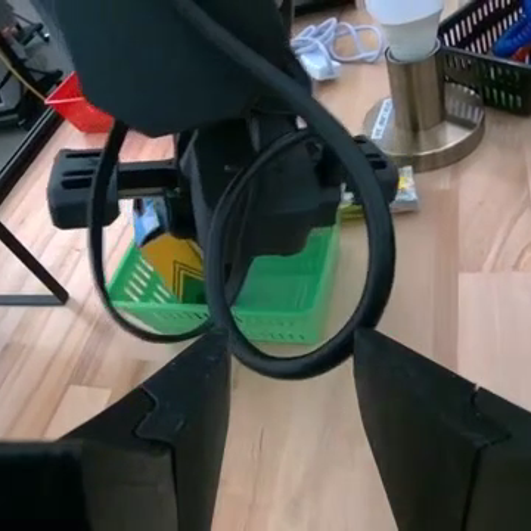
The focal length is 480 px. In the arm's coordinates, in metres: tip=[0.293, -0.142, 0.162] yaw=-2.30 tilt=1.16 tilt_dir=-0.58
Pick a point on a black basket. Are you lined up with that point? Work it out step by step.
Black basket: at (518, 87)
Going straight down, the gripper lands: below the image
Offset right in the image ≈ 0.160 m
Offset up in the image ≈ 0.288 m
Image right, in the arm's axes = (cos(yaw), sin(yaw)) = (cos(-2.30), sin(-2.30)) = (-0.666, -0.746)
Image up, in the arm's axes = (-sin(yaw), cos(yaw)) = (0.746, -0.666)
Move = offset right × image right + offset up × image up = 0.160 × (-0.666, -0.746) + 0.288 × (0.746, -0.666) = (0.108, -0.311) m
New position = tip + move = (0.293, -0.142) + (0.108, -0.311) = (0.401, -0.453) m
Length of the move = √(0.108² + (-0.311)²) = 0.329 m
Lined up (within 0.02 m)? 0.329 ≥ 0.02, so no
